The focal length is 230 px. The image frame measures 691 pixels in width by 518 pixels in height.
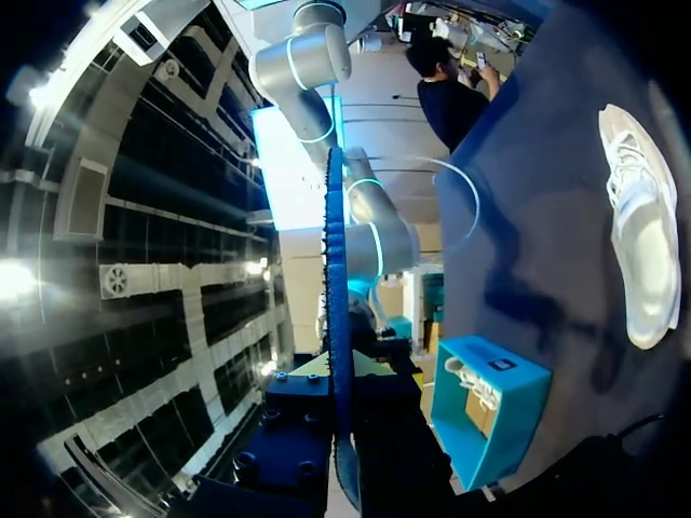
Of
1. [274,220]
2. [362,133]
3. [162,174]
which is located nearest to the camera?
[274,220]

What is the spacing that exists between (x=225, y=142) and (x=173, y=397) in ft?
18.64

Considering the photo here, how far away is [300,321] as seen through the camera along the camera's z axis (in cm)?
244.2

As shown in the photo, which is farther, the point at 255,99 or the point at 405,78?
the point at 255,99

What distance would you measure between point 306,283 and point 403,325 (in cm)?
106.6

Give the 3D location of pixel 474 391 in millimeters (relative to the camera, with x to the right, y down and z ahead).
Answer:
(322, 311, 428)

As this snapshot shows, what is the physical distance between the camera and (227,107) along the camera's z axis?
4.23 m

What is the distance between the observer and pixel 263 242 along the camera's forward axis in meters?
6.30

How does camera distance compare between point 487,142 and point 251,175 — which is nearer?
point 487,142

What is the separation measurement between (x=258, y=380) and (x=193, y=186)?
5194 mm

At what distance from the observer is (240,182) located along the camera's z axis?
522.9 centimetres

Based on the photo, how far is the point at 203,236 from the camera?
4141 mm

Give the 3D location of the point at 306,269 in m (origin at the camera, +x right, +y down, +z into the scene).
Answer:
(-0.372, 0.048, 2.280)

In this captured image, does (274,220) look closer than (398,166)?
Yes

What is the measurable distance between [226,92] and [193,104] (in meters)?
1.31

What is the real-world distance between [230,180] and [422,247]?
15.927 feet

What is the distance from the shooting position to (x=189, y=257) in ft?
12.34

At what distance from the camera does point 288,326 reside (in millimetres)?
6649

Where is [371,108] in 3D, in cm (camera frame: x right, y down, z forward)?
(30.1, -163.0, 197.1)

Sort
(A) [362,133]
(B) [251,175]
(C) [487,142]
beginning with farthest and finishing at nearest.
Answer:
1. (B) [251,175]
2. (A) [362,133]
3. (C) [487,142]

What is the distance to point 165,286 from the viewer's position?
316.0 centimetres

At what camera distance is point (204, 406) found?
344.7 cm

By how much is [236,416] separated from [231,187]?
572.0cm
